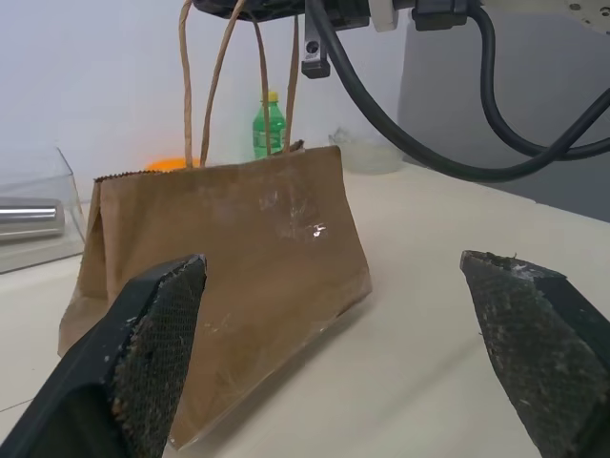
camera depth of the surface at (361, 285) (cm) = 32
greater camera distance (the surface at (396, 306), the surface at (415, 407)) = surface at (396, 306)
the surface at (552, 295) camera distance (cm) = 7
